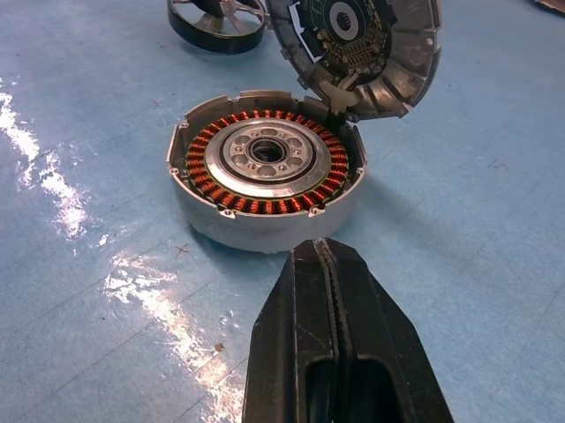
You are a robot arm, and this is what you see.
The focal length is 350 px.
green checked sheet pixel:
not in view
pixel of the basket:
basket not visible
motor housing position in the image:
[266, 172]
